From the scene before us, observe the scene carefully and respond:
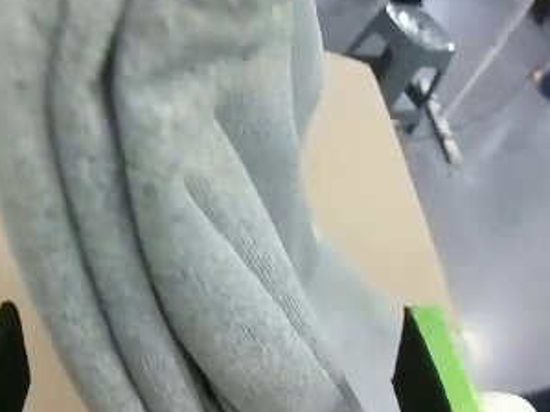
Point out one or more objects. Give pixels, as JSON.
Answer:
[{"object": "pants", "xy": [159, 103]}]

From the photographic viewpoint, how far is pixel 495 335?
2.05 meters

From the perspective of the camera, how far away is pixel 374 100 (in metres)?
0.93

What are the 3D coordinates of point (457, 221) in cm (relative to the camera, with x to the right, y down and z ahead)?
(65.7, 6.4, 235.0)

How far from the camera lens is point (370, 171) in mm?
815

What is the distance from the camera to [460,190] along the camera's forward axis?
249.1 centimetres

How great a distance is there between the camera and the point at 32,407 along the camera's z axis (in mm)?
459

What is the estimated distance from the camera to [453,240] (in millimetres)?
2272

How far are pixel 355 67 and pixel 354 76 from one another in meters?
0.03

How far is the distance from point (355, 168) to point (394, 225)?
8.7 cm

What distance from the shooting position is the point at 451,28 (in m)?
3.47

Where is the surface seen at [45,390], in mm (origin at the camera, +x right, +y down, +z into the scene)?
(-170, 143, 472)

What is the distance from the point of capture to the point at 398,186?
820 mm
